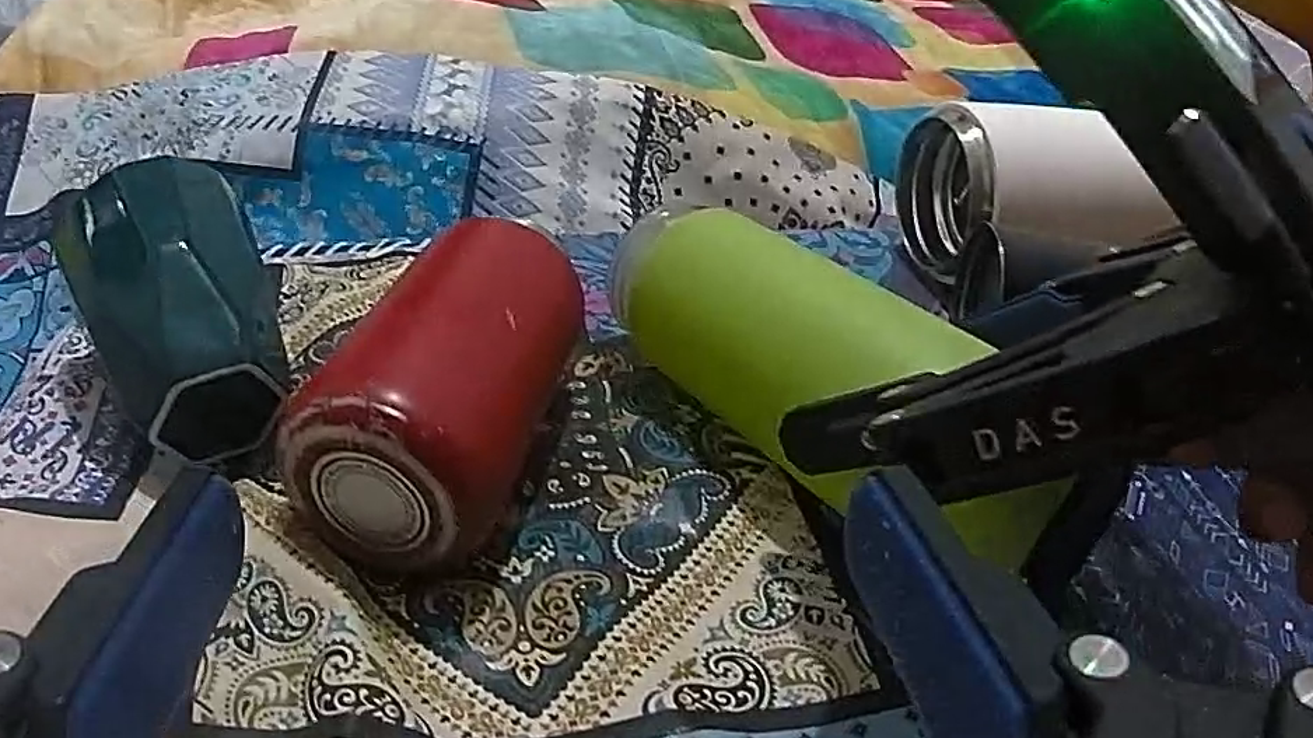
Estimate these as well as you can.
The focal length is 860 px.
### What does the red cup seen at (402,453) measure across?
5.8 centimeters.

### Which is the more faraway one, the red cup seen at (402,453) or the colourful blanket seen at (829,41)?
The colourful blanket.

